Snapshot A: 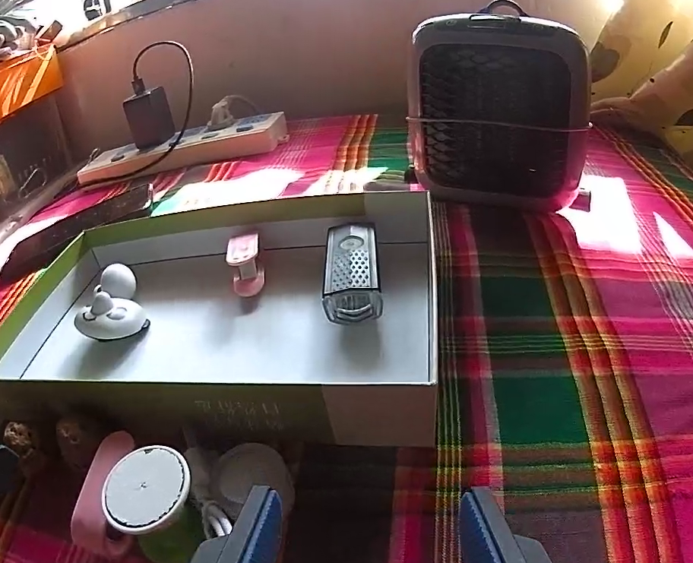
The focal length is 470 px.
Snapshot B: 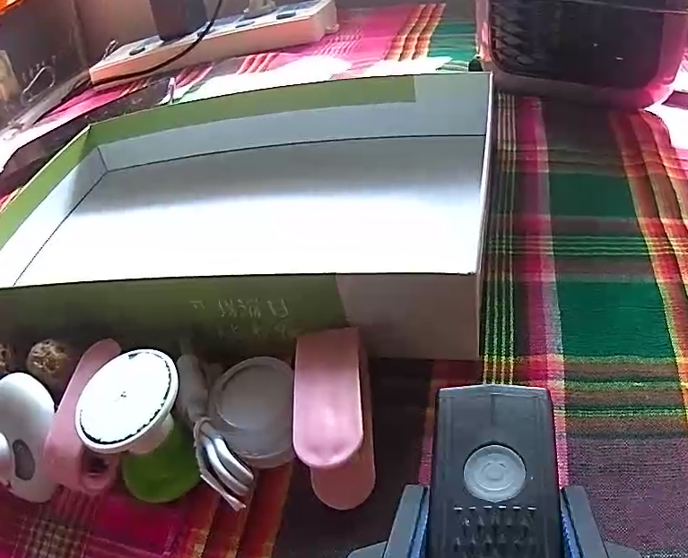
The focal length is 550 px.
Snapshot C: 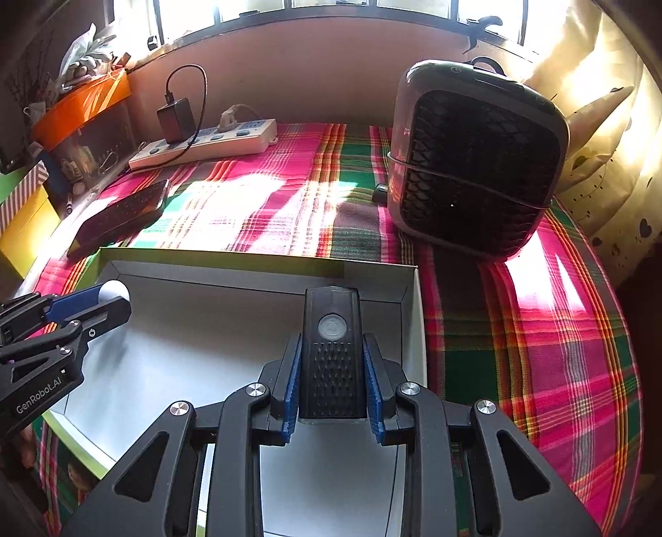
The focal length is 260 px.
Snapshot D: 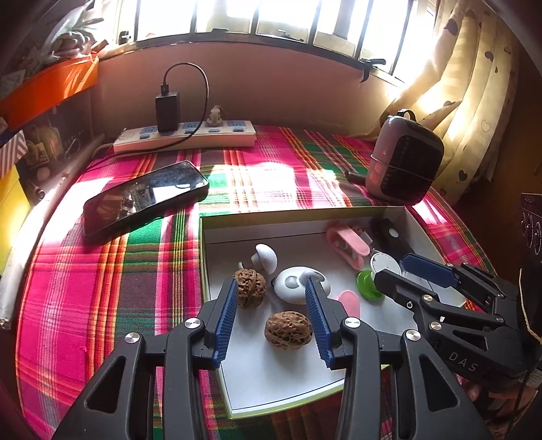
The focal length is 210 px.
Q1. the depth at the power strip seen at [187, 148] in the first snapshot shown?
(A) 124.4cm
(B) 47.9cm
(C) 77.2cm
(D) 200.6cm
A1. (B) 47.9cm

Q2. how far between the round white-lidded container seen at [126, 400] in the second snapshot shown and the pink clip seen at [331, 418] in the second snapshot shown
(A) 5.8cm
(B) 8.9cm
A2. (A) 5.8cm

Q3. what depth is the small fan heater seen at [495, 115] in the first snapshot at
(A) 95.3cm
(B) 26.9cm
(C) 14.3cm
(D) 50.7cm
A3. (B) 26.9cm

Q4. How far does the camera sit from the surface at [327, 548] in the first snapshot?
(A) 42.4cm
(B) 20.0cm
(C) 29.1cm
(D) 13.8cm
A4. (D) 13.8cm

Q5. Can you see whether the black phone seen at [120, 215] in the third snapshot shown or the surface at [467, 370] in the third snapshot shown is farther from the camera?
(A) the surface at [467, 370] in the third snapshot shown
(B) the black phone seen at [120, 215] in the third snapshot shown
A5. (B) the black phone seen at [120, 215] in the third snapshot shown

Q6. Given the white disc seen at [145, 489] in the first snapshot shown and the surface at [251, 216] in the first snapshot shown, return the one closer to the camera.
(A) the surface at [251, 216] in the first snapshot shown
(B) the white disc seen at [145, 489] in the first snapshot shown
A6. (B) the white disc seen at [145, 489] in the first snapshot shown

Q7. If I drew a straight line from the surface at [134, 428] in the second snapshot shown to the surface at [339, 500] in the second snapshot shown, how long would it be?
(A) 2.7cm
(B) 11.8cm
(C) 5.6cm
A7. (C) 5.6cm

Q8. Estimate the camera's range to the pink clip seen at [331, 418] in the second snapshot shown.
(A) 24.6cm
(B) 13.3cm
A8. (B) 13.3cm

